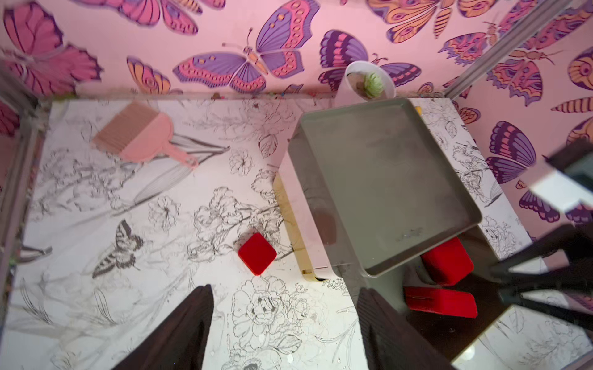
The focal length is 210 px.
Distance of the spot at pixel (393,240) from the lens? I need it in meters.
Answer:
The depth is 0.239 meters.
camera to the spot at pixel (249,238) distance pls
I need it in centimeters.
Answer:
Its depth is about 41.0 centimeters.
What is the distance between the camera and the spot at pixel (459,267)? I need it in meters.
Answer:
Somewhere near 0.280 meters.
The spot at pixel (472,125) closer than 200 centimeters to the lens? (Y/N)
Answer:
Y.
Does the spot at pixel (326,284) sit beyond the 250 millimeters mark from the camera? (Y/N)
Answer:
Y.
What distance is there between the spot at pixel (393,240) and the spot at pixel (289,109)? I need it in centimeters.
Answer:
About 41.3 centimeters.
